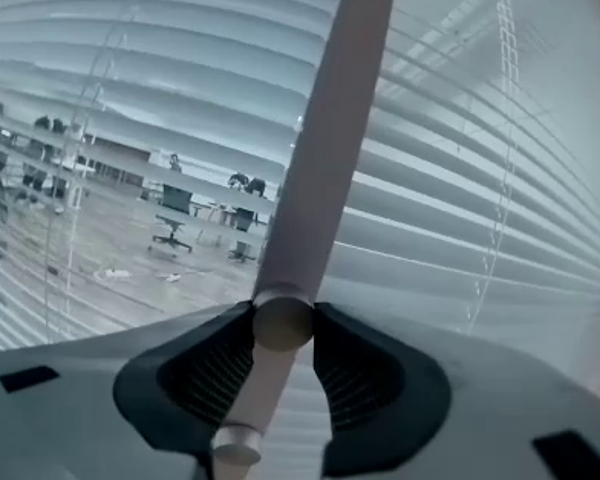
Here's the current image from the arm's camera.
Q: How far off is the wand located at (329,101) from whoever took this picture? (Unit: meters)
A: 0.102 meters
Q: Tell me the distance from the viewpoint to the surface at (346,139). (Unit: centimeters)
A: 10.7 centimeters
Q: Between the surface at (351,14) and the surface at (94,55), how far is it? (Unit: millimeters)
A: 189 millimeters
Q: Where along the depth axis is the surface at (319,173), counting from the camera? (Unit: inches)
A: 4.3 inches
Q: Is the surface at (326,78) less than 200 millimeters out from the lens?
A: Yes
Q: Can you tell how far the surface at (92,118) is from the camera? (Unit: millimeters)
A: 111 millimeters
